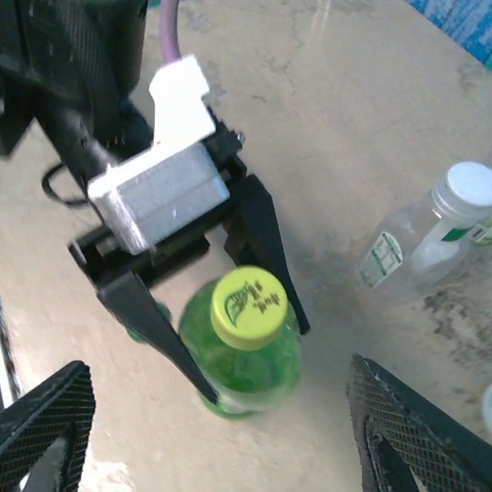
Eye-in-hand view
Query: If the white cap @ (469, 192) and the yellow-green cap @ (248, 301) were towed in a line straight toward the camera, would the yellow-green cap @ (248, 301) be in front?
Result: yes
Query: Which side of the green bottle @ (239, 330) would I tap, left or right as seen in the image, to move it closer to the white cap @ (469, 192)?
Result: left
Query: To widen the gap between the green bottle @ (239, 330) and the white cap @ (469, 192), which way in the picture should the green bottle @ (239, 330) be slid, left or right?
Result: left
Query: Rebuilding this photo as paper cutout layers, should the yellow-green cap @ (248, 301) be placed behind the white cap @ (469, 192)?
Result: no
